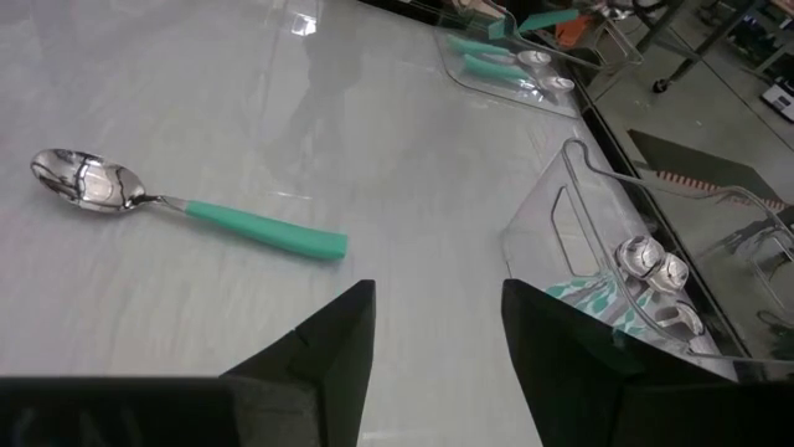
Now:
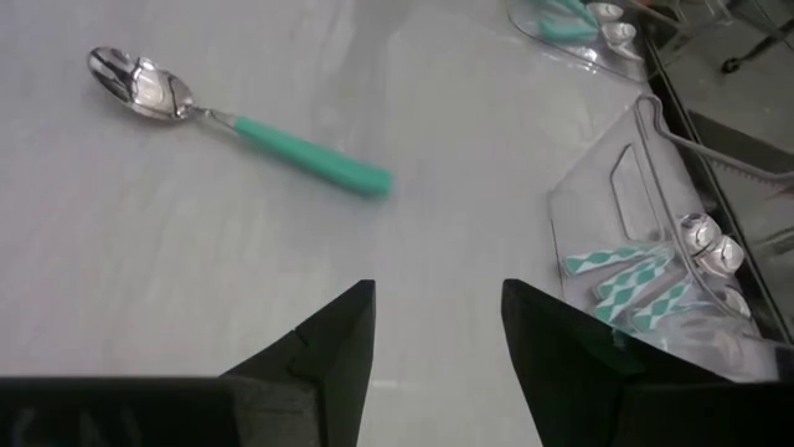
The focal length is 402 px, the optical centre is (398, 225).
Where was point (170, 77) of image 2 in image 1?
[118, 170]
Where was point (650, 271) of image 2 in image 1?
[604, 299]
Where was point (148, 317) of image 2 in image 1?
hidden
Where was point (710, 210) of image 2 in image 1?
[653, 230]
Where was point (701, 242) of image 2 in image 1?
[647, 263]
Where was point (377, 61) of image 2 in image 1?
[324, 128]
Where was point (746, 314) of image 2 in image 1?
[698, 327]
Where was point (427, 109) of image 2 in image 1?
[376, 169]
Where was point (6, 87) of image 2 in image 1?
out of view
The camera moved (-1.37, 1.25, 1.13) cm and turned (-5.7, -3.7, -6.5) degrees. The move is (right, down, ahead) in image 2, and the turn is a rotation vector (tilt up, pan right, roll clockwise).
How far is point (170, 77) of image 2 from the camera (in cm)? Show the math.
In image 1: (118, 170)
Lens distortion: small
Corrected for the turn = (118, 170) rotated by (5.7, 3.7, 6.5) degrees = (159, 102)
Parallax in y = 102 - 77 = 25 px
Pixels from centre = 102 - 225 = -123 px
Depth = (focal length · move down - pixels from centre · move ahead) / parallax = (402 · 1.25 - (-123) · 1.13) / 25 = (502.5 - (-138.99)) / 25 = 641.49 / 25 = 25.7 cm
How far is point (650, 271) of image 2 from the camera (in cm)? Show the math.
In image 1: (604, 299)
Lens distortion: small
Corrected for the turn = (604, 299) rotated by (5.7, 3.7, 6.5) degrees = (626, 285)
Parallax in x = 626 - 650 = -24 px
Pixels from centre = 626 - 398 = 228 px
Depth = (focal length · move right - pixels from centre · move ahead) / parallax = (402 · (-1.37) - 228 · 1.13) / (-24) = (-550.74 - 257.64) / (-24) = -808.38 / (-24) = 33.7 cm
